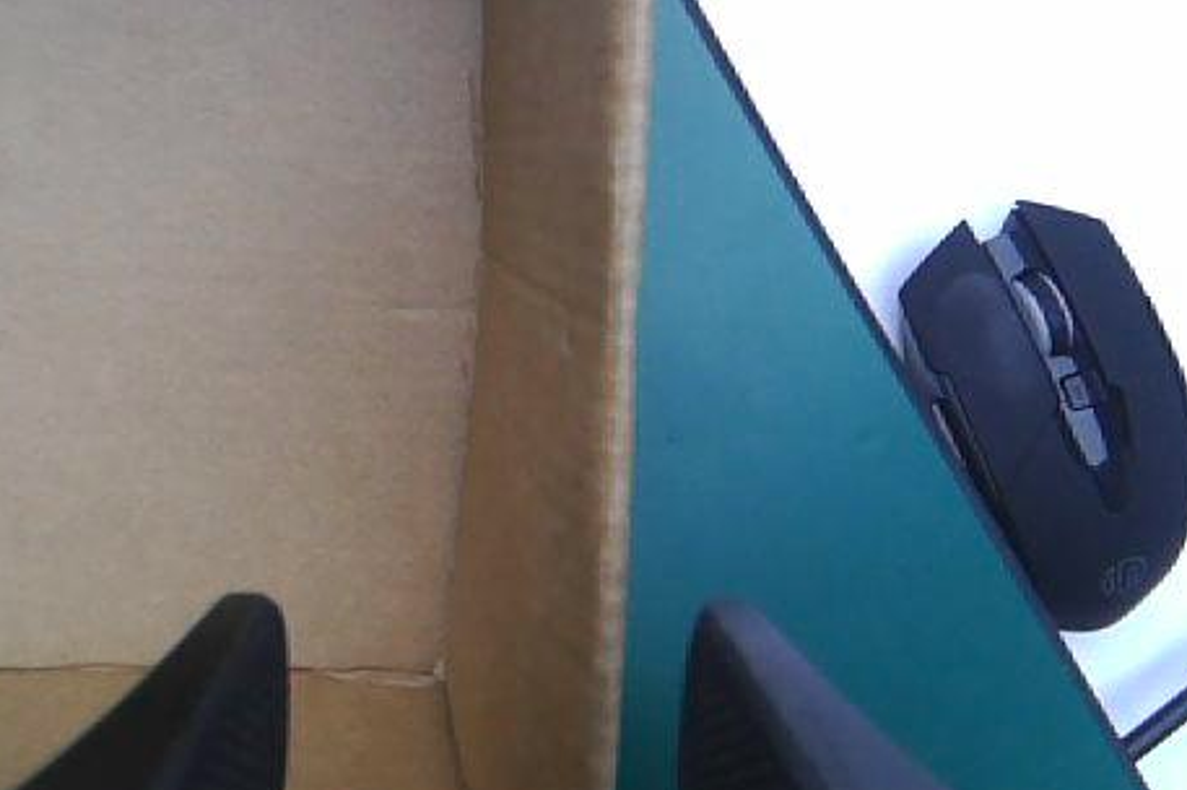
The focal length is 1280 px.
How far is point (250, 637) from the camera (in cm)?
10.6
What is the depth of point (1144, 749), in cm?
31.5
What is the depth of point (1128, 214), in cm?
30.9
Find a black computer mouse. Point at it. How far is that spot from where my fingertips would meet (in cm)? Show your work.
Where the fingertips would meet: pixel (486, 690), depth ≈ 12.2 cm
Black computer mouse: pixel (1061, 417), depth ≈ 28.8 cm
Forward = object depth − fingertip depth = 28.8 − 12.2 = 16.6 cm
Right of the fingertips ≈ 13.0 cm
Down from the fingertips ≈ -1.8 cm
Distance = √(forward² + right² + down²) = √(16.6² + 13.0² + (-1.8)²) = 21.2 cm
